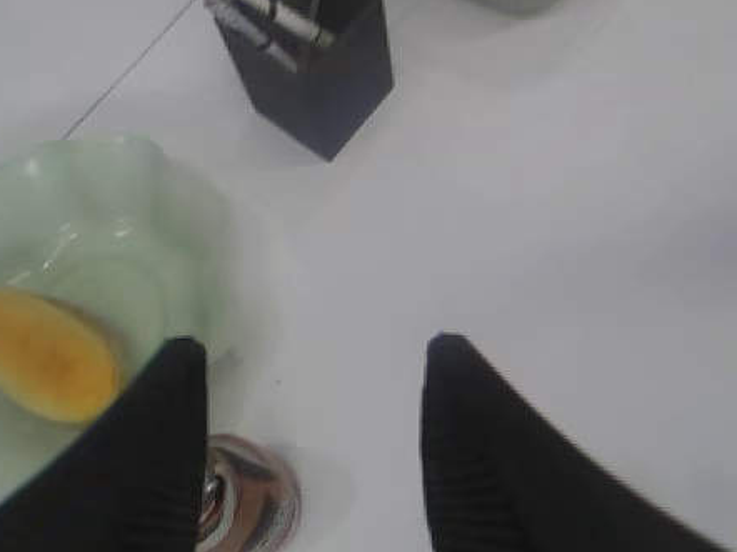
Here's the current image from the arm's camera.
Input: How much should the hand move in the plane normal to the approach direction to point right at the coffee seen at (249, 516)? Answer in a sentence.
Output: You'd move 2.6 cm left and 20.2 cm down.
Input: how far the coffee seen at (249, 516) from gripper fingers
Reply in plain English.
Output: Distance from the fingertips to the coffee seen at (249, 516): 28.0 cm.
